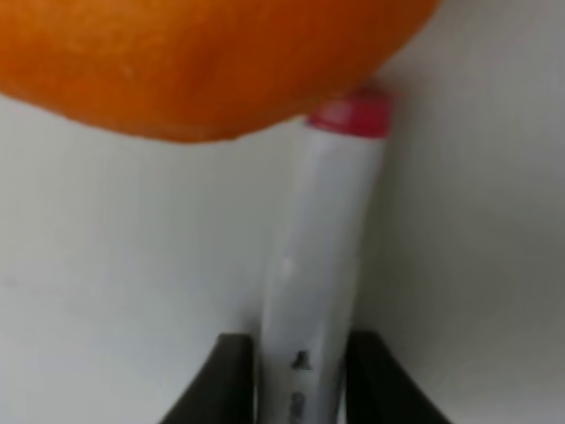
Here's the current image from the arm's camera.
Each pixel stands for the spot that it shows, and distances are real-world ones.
Pixel [452, 81] and pixel [349, 233] are 2.9cm apart.
Measured point to point, pixel [375, 346] and pixel [475, 139] are 4.0cm apart.
Of pixel [452, 81] and pixel [33, 206], the shallower in depth is pixel [452, 81].
Pixel [375, 346] has a depth from the camera of 10.9cm.
Relative to the camera, pixel [475, 139] sits at a depth of 9.8cm.
